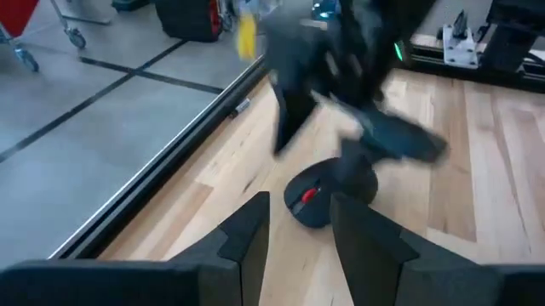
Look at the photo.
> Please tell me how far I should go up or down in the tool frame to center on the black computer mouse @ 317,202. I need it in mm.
down: 76 millimetres
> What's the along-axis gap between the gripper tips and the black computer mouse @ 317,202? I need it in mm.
approximately 134 millimetres
